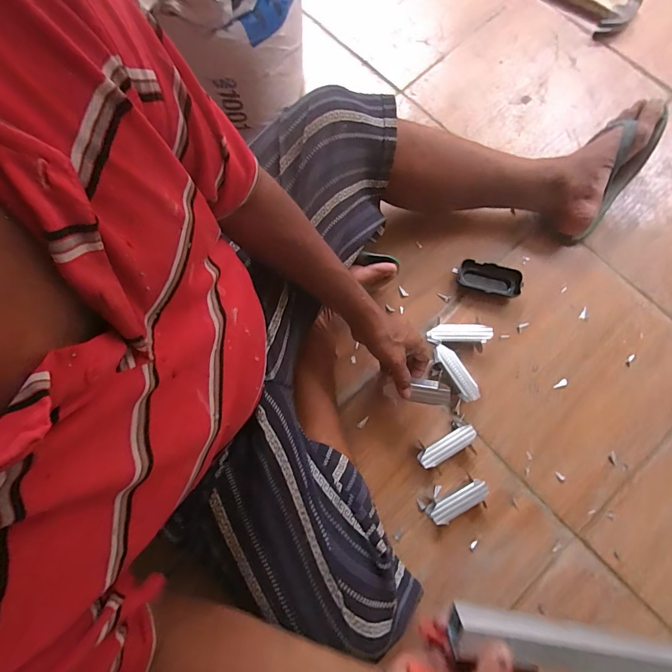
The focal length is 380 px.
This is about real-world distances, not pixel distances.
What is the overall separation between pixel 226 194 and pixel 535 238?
58.4 cm

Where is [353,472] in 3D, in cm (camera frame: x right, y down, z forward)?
(2.5, 19.2, 53.6)

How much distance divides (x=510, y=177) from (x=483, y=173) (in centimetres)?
4.8

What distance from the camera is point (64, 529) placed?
0.724 feet

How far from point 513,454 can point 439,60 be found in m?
0.809

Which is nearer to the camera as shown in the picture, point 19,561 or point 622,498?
point 19,561

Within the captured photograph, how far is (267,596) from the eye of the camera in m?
0.449

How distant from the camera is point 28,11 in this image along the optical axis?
179 mm

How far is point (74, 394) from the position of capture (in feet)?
0.709

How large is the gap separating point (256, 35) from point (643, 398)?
86.0 cm

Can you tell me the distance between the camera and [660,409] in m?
0.632

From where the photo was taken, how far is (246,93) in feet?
2.160

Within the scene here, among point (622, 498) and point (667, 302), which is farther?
point (667, 302)

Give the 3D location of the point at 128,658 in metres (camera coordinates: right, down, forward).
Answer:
(-0.169, 0.262, 0.309)

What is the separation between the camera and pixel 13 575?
0.196 meters

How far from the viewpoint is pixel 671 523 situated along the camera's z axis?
1.972 ft

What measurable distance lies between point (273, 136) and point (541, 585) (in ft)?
2.584

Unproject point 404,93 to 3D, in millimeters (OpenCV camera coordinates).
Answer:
(144, -507, 795)

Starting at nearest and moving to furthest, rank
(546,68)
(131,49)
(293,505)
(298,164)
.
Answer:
(131,49)
(293,505)
(298,164)
(546,68)

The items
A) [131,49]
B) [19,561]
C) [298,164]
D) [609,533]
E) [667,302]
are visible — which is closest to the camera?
[19,561]

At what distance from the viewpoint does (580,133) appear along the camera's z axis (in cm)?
75.8

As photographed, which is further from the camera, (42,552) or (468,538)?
(468,538)

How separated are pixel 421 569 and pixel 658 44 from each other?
1123 millimetres
